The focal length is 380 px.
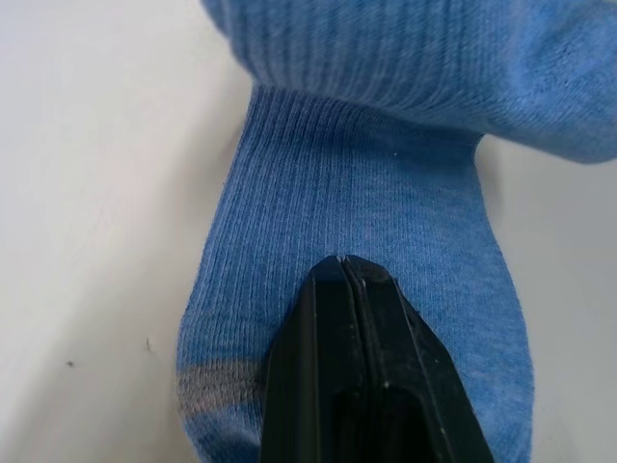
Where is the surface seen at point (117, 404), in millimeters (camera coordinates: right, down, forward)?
(-47, 43, 92)

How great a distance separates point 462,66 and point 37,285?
121 mm

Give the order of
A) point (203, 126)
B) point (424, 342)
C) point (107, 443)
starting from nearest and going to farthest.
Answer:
1. point (424, 342)
2. point (107, 443)
3. point (203, 126)

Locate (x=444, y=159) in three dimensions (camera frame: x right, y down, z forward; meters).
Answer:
(0.043, -0.022, 0.122)

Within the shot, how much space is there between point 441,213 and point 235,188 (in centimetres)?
6.0

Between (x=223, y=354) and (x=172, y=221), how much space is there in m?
0.057

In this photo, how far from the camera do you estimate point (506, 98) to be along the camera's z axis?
77 millimetres

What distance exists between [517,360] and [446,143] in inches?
2.66

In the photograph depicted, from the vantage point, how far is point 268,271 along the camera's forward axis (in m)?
0.090

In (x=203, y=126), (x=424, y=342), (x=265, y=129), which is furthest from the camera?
(x=203, y=126)

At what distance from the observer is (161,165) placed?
13.1 centimetres

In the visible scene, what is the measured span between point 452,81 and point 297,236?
0.050m

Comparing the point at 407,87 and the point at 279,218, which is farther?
the point at 279,218

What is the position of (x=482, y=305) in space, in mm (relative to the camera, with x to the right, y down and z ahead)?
(45, 20, 100)

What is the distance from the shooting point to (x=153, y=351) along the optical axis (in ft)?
0.324

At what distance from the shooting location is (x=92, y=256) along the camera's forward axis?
11.3 centimetres

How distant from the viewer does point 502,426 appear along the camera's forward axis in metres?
0.085

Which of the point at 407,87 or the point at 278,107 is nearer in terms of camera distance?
the point at 407,87

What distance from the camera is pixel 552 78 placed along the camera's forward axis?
78 mm

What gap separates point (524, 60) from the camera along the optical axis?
73 millimetres

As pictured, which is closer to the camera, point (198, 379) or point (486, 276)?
point (198, 379)

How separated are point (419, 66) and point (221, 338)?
65 millimetres

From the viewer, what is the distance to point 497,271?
0.107 meters
